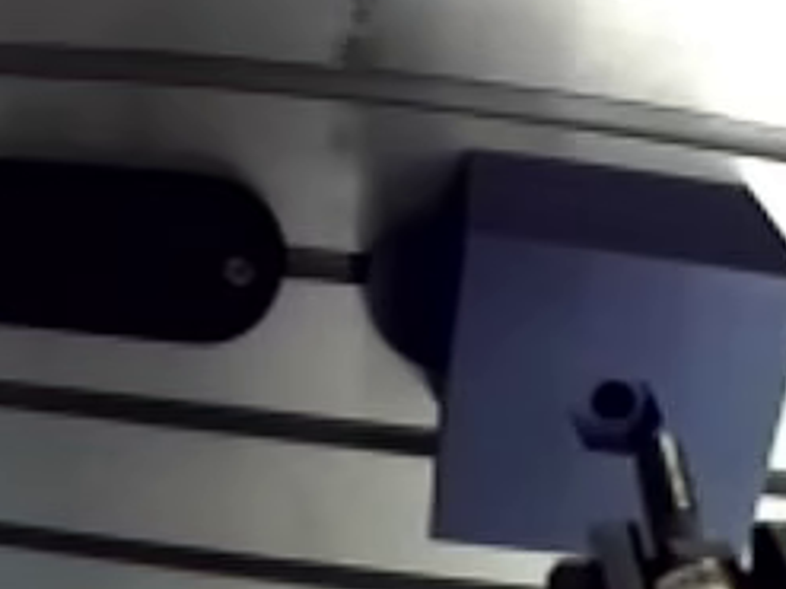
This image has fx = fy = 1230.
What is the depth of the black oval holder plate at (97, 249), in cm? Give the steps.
Real size: about 4.5 cm
Edges: (92, 333), (109, 165)
Apparent size = sqrt((109 - 92)^2 + (333 - 165)^2) = 169 px
Depth = focal length * real size / apparent size = 1230 * 4.5 / 169 = 32.8 cm
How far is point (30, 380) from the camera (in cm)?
33.9
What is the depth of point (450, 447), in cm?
27.0
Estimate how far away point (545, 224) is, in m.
0.260
